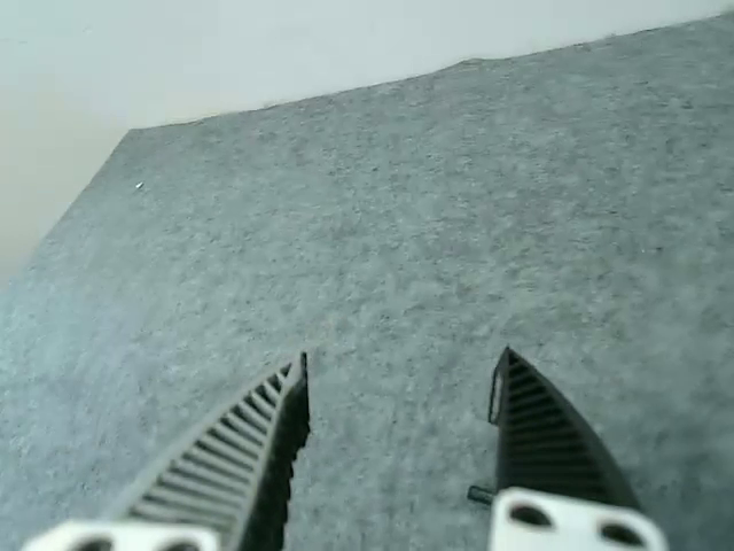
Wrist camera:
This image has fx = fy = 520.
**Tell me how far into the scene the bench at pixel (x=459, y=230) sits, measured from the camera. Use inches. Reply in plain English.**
The depth of the bench at pixel (x=459, y=230) is 12.2 in.

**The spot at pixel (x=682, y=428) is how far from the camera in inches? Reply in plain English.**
The spot at pixel (x=682, y=428) has a depth from the camera of 7.9 in.

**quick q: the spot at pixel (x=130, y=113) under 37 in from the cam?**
Yes.

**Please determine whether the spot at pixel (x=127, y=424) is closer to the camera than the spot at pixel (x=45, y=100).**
Yes.

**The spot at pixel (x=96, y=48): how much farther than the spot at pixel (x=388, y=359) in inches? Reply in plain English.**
Compared with the spot at pixel (x=388, y=359), the spot at pixel (x=96, y=48) is farther from the lens by 9.8 in.

